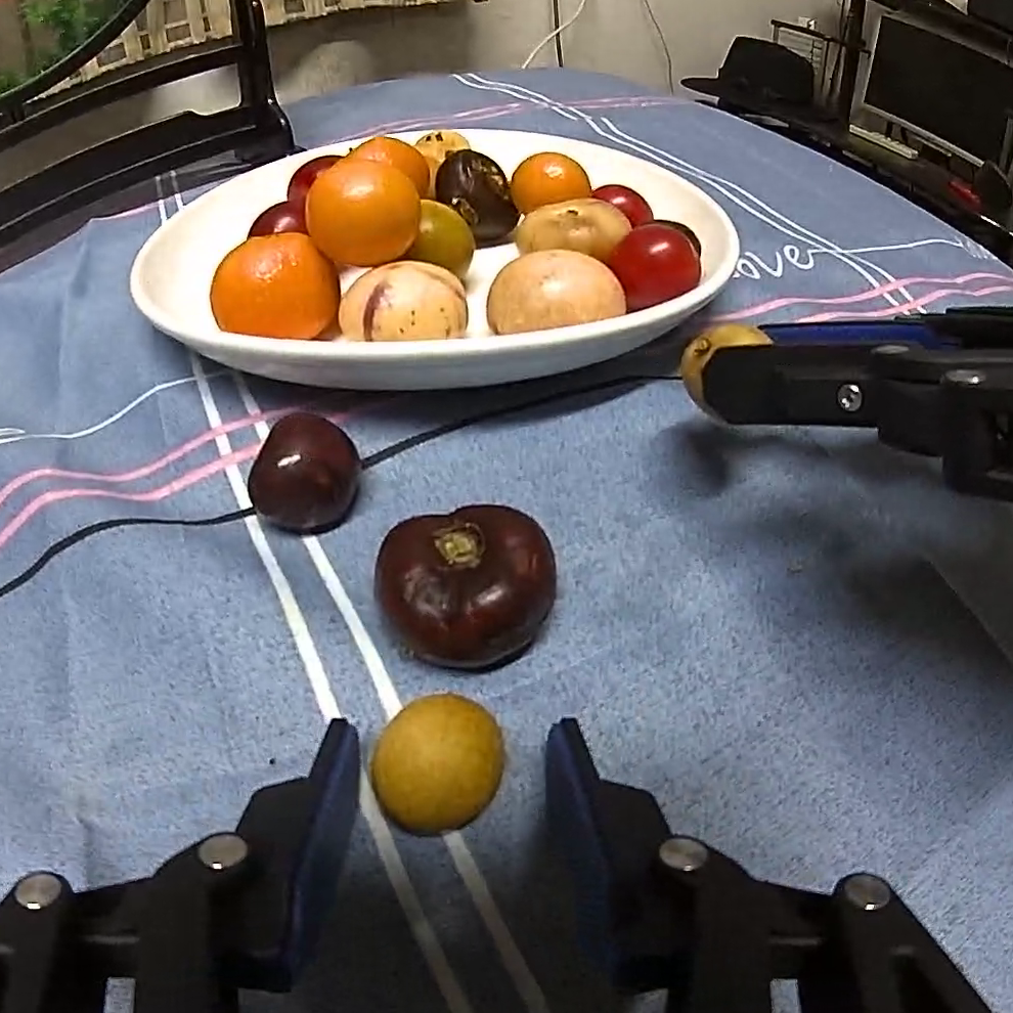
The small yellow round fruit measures 25 mm across.
